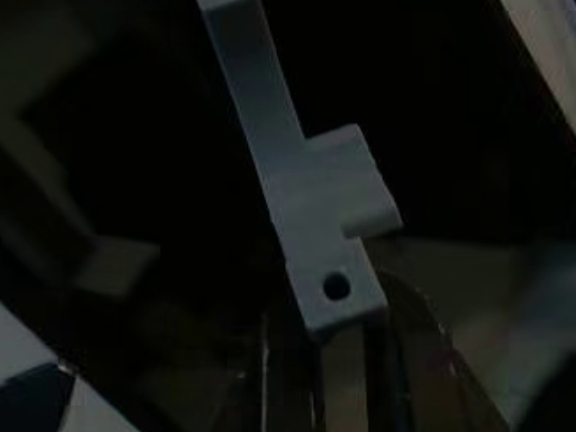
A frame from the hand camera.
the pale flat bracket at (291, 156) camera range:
107 millimeters
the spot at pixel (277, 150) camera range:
108 millimeters
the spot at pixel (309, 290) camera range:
90 millimeters
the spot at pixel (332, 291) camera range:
92 millimeters
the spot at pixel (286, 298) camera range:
99 millimeters
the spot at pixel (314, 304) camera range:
89 millimeters
